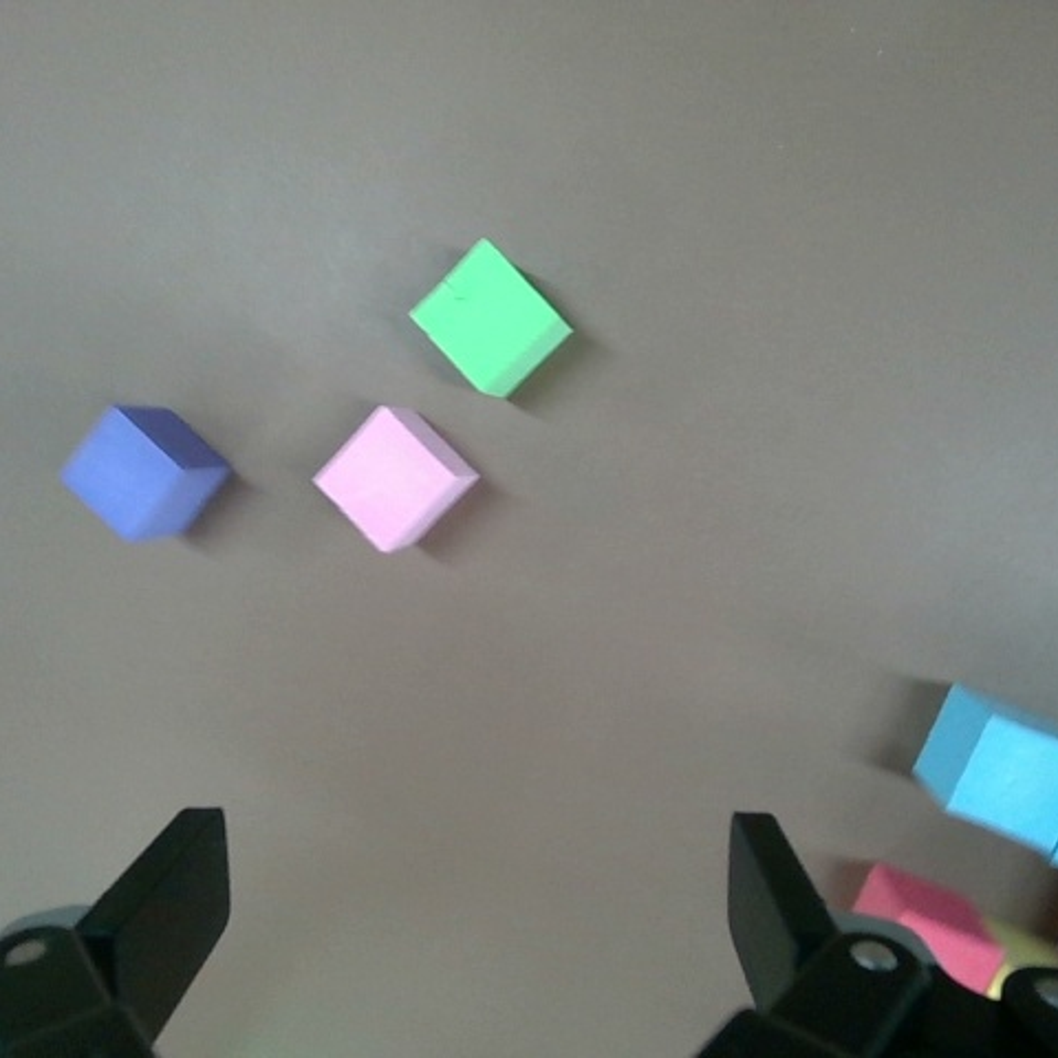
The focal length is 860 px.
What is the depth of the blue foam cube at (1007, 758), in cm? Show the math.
Physical span ~ 6.5 cm
Edge pixels: (980, 823), (1027, 714)
Span in the image = sqrt((1027 - 980)**2 + (823 - 714)**2) = 119 px
Distance from the camera = focal length * physical span / span in the image = 860 * 6.5 / 119 = 47.0 cm
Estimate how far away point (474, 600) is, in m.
0.55
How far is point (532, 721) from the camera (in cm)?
55.5
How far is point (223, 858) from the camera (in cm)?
15.4
